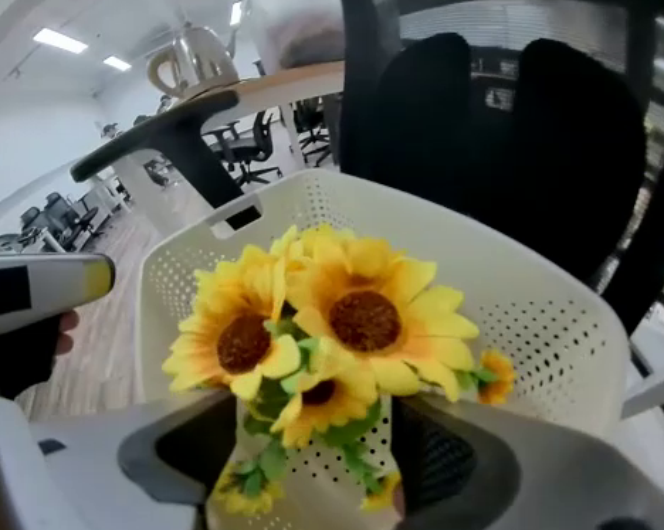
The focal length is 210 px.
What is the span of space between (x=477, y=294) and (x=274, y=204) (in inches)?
10.02

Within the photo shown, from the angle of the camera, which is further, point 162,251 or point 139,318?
point 162,251

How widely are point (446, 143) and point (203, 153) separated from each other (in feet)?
1.05

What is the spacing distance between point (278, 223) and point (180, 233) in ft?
0.42

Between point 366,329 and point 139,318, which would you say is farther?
point 139,318

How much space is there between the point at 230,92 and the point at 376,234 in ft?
0.88

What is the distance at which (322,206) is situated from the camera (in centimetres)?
30.6

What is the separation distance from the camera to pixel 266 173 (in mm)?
2071

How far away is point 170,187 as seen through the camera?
9.958 ft

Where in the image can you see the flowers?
(324,322)

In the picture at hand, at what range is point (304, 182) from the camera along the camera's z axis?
0.958 feet

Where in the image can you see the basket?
[535,328]

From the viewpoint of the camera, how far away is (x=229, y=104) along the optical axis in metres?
0.24

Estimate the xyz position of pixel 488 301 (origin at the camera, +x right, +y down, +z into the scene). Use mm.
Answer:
(135, 29, 164)

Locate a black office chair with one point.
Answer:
(524, 131)

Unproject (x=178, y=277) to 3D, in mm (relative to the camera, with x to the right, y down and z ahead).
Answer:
(-189, 12, 226)

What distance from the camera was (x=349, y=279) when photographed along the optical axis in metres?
0.10

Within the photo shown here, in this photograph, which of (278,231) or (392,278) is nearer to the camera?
(392,278)

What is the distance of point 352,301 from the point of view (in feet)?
0.33

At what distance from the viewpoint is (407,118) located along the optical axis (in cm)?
24.9
